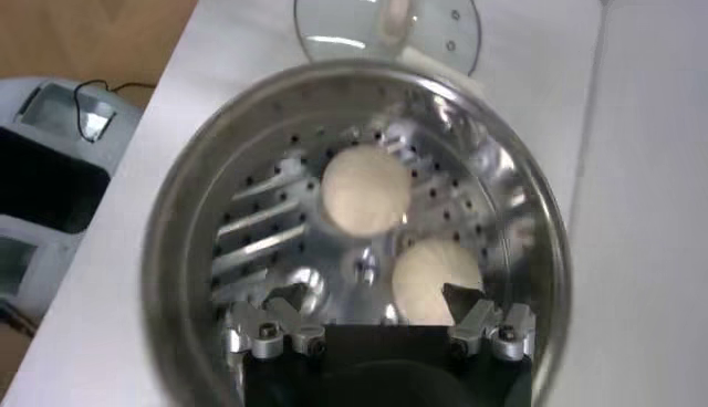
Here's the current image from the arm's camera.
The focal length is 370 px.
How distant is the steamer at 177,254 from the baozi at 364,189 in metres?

0.143 meters.

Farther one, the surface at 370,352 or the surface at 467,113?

The surface at 467,113.

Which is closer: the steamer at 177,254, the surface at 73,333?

The steamer at 177,254.

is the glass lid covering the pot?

no, the pot is open and the lid is off to the side.

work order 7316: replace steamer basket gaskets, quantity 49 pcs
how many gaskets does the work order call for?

49 pcs

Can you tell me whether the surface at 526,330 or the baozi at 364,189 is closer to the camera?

The surface at 526,330.

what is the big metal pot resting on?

it's resting on a white tabletop.

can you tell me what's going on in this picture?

a robot gripper is reaching over a shiny steamer with two pale round buns inside, with a glass lid lying nearby.

